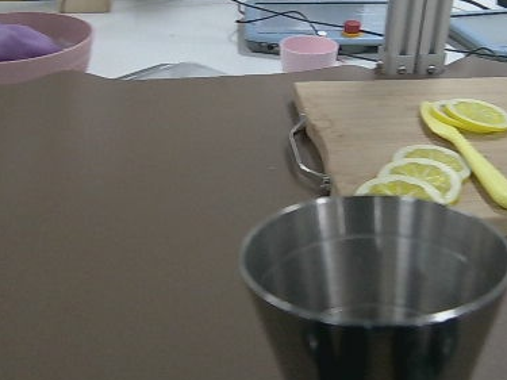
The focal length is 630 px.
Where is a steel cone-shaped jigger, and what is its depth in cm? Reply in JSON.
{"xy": [379, 290], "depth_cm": 19.8}
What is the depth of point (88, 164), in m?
0.475
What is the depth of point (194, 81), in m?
0.628
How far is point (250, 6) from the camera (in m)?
1.153
